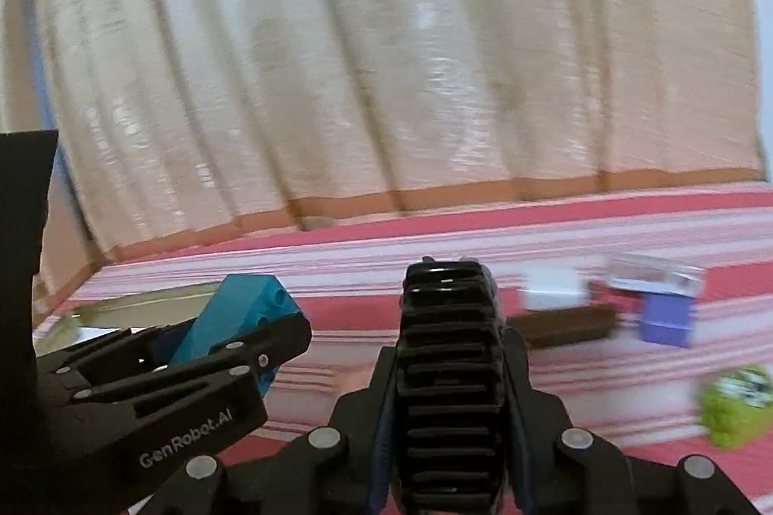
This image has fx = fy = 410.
1. Reading across the image the way English is read, which one comes earlier, the black toothed gear located at (450, 355) or the purple block located at (666, 319)?
the black toothed gear
2. If the camera photo were rotated 180 degrees, which side of the black toothed gear located at (450, 355) would the purple block located at (666, 319) appear on: right or left?
left
